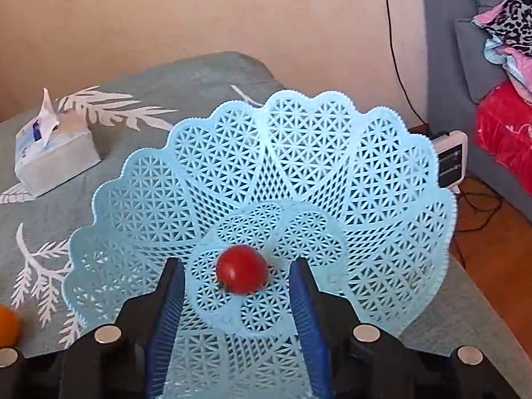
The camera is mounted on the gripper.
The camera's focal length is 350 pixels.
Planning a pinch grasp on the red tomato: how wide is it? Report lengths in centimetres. 2.8
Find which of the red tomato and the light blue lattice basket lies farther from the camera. light blue lattice basket
